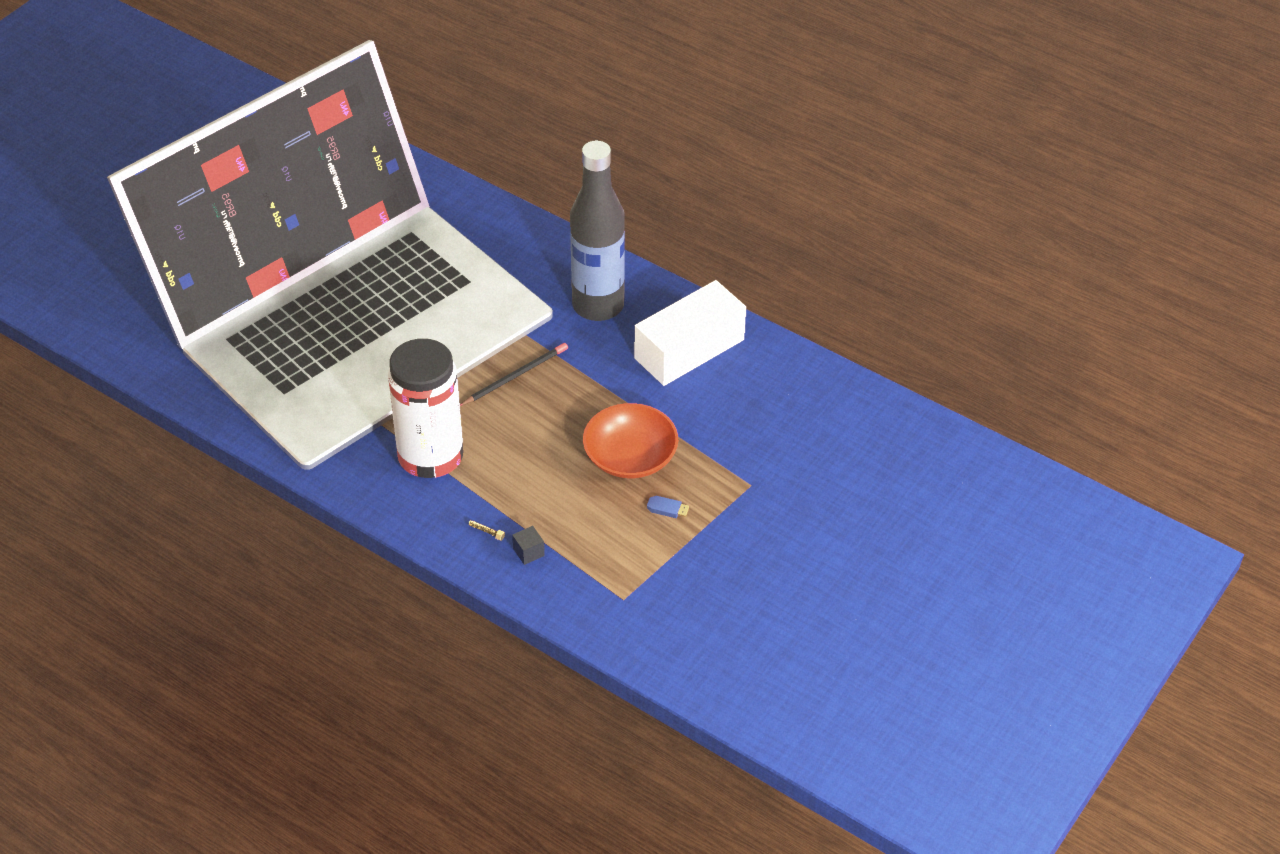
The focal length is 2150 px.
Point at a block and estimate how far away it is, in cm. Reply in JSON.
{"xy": [689, 332], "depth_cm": 236.1}
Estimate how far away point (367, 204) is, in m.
2.498
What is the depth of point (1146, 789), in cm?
274.2
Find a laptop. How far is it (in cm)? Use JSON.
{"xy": [312, 257], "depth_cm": 247.1}
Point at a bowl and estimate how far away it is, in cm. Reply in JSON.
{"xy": [630, 440], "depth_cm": 232.1}
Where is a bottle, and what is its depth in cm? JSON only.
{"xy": [597, 239], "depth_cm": 235.0}
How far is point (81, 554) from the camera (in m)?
2.982
